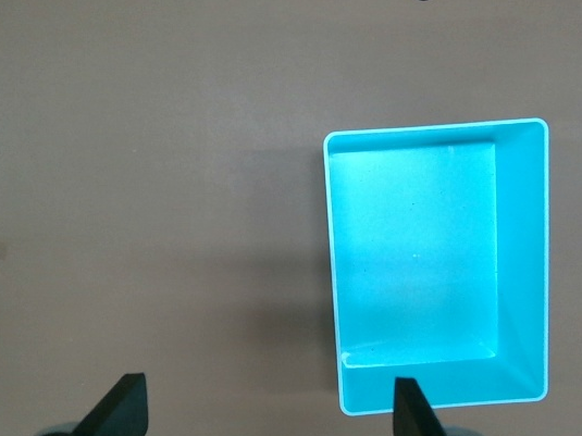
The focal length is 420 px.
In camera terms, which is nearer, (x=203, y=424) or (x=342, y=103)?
(x=342, y=103)

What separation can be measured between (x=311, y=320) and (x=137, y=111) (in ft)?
1.158

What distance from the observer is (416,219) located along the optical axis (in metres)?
0.548

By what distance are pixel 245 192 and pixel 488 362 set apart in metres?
0.395

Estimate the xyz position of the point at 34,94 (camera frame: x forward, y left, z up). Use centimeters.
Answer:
(54.5, 32.5, 15.7)

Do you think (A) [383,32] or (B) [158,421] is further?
(B) [158,421]

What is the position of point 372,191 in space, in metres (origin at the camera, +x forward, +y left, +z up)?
(0.546, -0.106, 0.034)

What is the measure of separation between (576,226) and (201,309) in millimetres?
512

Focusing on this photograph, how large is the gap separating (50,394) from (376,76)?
0.612 meters

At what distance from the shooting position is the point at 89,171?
0.551 m

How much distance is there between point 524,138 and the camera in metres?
0.482

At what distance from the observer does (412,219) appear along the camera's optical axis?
54.8 cm

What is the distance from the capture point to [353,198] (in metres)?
0.548

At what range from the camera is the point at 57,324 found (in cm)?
56.8

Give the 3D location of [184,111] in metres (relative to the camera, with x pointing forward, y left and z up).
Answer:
(0.544, 0.135, 0.135)

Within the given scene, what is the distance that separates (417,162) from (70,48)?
1.516 ft

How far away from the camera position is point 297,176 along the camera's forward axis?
1.797 ft

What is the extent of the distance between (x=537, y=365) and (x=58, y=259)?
61.1 cm

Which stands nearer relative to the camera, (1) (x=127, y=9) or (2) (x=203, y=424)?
(1) (x=127, y=9)

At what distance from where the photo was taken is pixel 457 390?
49.3 cm

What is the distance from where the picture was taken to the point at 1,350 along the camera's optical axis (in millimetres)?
572
